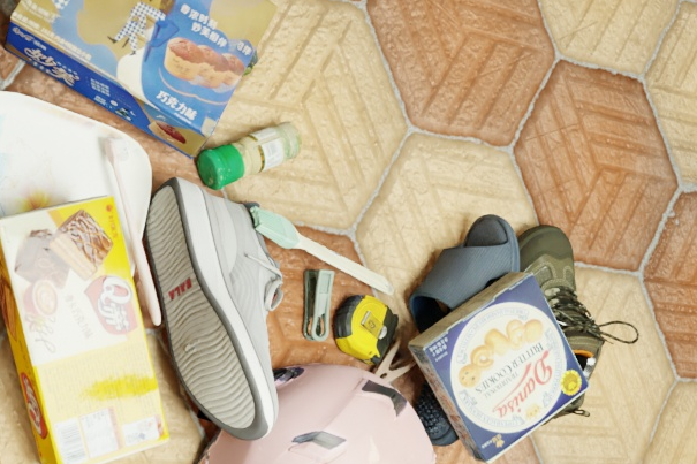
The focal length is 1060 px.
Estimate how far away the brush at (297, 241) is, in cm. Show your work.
Edge pixels: (248, 209), (391, 294)
Actual span across the view ~ 17.1 cm
Apparent span = sqrt((391 - 248)**2 + (294 - 209)**2) = 166 px
Distance from the camera = focal length * actual span / apparent span = 1060 * 17.1 / 166 = 109.2 cm
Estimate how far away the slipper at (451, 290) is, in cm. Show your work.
Edge pixels: (507, 221), (428, 436)
Actual span across the view ~ 24.6 cm
Apparent span = sqrt((507 - 428)**2 + (436 - 221)**2) = 229 px
Distance from the camera = focal length * actual span / apparent span = 1060 * 24.6 / 229 = 113.9 cm
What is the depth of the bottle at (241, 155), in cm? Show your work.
Edge pixels: (198, 175), (299, 137)
Actual span across the view ~ 10.9 cm
Apparent span = sqrt((299 - 198)**2 + (175 - 137)**2) = 108 px
Distance from the camera = focal length * actual span / apparent span = 1060 * 10.9 / 108 = 107.0 cm
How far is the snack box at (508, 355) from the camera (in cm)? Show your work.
Edge pixels: (439, 406), (561, 329)
Actual span across the view ~ 14.8 cm
Apparent span = sqrt((561 - 439)**2 + (406 - 329)**2) = 144 px
Distance from the camera = focal length * actual span / apparent span = 1060 * 14.8 / 144 = 108.9 cm
